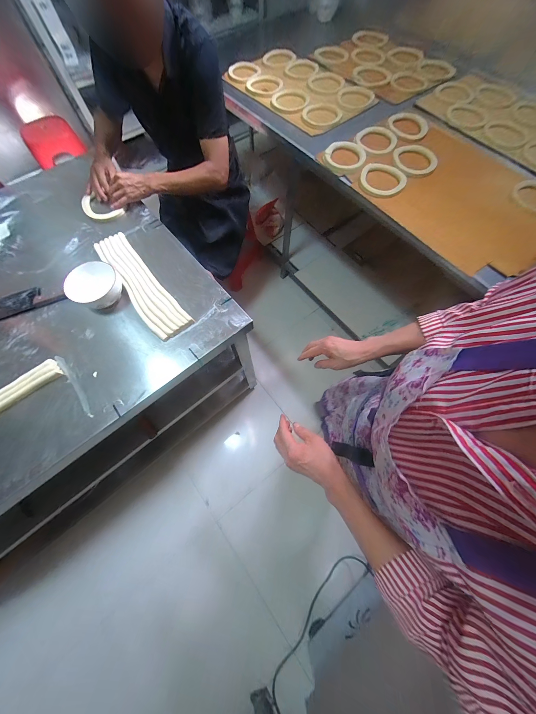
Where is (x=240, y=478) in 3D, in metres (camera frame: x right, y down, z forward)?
(-0.161, 0.710, 1.350)

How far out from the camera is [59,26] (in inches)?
55.48

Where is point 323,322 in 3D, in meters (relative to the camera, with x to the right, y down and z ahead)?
(0.385, -0.241, 1.597)

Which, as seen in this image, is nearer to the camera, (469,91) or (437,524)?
(437,524)

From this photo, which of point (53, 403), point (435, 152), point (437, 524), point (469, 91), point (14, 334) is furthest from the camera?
point (469, 91)

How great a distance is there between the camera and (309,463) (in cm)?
37.4

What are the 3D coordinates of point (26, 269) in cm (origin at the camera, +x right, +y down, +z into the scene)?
(-80.0, -28.9, 76.9)

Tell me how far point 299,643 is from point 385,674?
370 mm

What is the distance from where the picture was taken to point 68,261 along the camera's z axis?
773mm

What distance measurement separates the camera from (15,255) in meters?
0.788

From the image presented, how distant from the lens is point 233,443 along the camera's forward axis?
140.4 centimetres

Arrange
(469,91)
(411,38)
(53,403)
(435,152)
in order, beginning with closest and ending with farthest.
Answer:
(53,403) → (435,152) → (469,91) → (411,38)

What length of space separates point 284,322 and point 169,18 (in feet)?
4.143

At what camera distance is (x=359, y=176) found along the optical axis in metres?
0.871

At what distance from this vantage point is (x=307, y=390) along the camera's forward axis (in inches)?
57.01

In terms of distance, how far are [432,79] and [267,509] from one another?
7.836ft

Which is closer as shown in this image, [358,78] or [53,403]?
[53,403]

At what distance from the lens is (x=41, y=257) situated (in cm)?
78.4

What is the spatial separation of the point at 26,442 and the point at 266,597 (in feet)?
4.013

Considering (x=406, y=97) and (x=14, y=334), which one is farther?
(x=406, y=97)

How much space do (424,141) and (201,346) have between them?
1.224 metres

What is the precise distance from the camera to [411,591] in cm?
28.5

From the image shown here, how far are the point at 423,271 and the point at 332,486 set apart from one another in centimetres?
150.8
